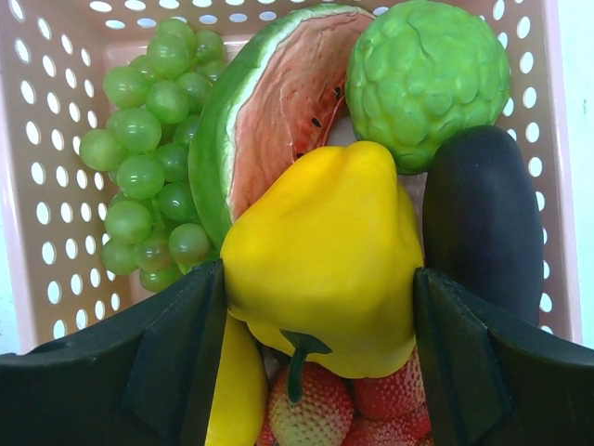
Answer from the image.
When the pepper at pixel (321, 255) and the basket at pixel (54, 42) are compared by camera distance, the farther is the basket.
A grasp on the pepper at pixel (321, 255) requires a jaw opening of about 2.7 inches.
